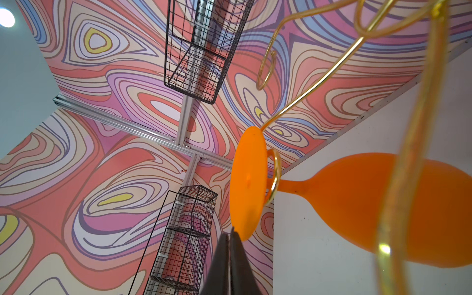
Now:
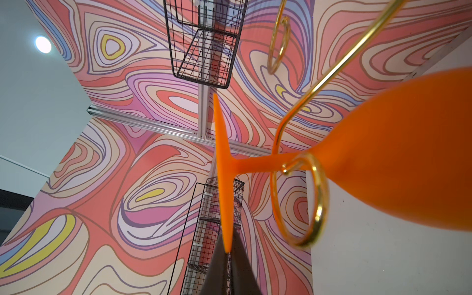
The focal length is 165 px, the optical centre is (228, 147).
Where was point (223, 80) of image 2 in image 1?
[210, 96]
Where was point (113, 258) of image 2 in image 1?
[61, 269]
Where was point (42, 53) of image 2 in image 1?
[3, 27]
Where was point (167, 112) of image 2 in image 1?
[146, 115]
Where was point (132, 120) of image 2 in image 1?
[105, 118]
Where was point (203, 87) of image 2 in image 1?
[187, 97]
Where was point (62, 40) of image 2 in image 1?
[39, 22]
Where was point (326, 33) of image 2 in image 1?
[300, 72]
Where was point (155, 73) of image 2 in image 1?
[140, 76]
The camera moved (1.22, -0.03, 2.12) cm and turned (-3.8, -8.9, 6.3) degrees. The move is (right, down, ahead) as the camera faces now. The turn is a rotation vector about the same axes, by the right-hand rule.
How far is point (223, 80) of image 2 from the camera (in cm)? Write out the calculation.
Match in image 1: (210, 96)
Lens distortion: small, but non-square pixels can throw off triangulation
Depth by eye ≈ 50.4 cm
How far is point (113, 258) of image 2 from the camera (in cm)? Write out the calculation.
Match in image 1: (61, 269)
Lens distortion: small, but non-square pixels can throw off triangulation
Depth by eye ≈ 51.0 cm
